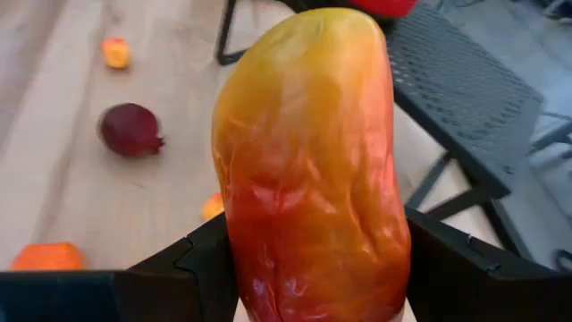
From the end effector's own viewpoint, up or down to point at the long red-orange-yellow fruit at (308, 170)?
up
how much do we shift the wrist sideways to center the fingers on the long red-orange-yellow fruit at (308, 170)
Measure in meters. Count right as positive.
-0.005
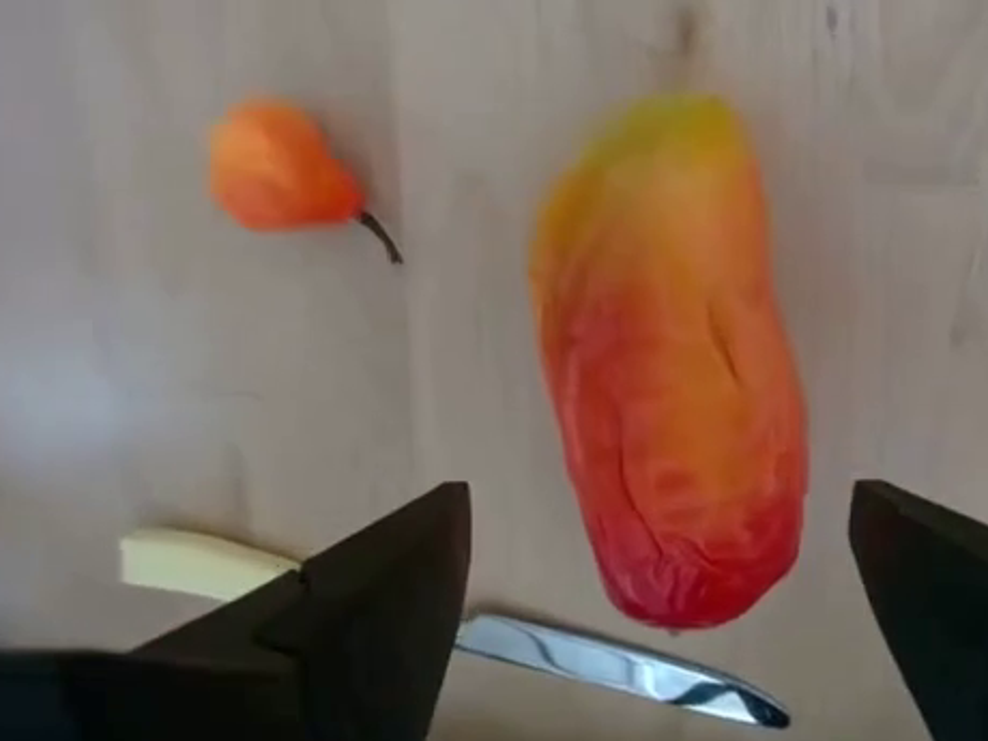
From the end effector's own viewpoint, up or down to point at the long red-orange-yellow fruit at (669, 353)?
up
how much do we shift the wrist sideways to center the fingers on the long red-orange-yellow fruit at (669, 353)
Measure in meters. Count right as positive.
0.004
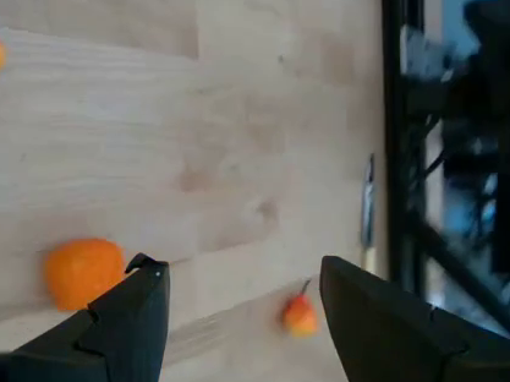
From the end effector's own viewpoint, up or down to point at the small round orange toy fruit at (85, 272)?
down
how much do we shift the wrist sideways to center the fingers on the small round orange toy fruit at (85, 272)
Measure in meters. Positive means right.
-0.073
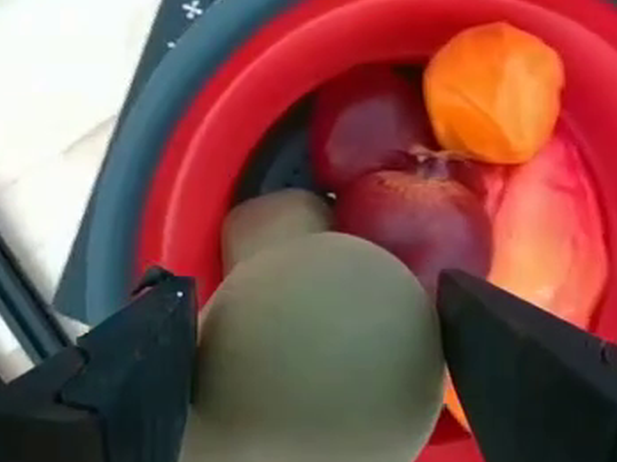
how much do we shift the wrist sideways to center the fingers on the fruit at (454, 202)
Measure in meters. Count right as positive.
0.042
